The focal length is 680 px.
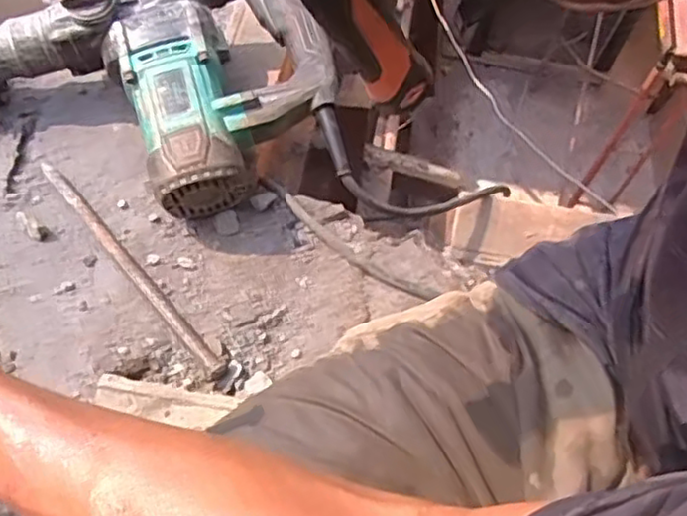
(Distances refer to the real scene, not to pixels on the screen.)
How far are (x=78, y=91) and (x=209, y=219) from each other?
0.702ft

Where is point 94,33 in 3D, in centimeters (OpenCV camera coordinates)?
(-22.4, -20.2, 61.0)

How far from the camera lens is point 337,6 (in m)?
0.334

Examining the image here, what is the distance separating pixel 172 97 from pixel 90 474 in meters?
0.383

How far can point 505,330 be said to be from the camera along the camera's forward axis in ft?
1.448

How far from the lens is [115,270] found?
588mm

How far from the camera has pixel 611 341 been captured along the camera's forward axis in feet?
1.346

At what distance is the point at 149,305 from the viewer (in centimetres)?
57.5

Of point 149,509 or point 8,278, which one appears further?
point 8,278

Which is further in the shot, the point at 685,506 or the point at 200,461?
the point at 200,461

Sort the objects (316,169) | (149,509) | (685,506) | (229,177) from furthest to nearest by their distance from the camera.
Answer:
(316,169)
(229,177)
(149,509)
(685,506)

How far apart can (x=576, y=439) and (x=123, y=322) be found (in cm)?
35.9

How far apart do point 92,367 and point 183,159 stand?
180mm

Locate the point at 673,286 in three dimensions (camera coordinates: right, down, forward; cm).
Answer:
(16.2, 1.4, 34.2)

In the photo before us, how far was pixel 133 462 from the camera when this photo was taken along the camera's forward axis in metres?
0.258

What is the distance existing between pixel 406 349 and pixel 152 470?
0.730 ft

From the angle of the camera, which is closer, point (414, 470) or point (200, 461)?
point (200, 461)

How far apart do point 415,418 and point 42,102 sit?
0.496 m

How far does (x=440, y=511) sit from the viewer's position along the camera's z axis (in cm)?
24.3

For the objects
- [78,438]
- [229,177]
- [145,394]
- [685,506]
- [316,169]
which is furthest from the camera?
[316,169]

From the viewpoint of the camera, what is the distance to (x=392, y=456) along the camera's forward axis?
1.331 ft

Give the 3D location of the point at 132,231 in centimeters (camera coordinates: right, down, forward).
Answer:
(-19.0, -2.4, 60.9)

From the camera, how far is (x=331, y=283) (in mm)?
604
